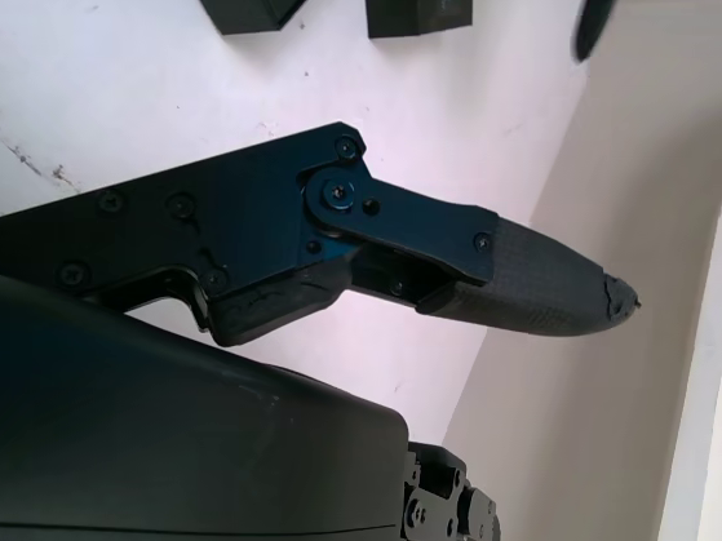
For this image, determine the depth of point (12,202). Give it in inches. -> about 7.7 in
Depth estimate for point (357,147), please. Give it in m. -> about 0.092 m
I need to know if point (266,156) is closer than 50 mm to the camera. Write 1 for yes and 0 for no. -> 0
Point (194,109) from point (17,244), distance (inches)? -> about 7.9 in
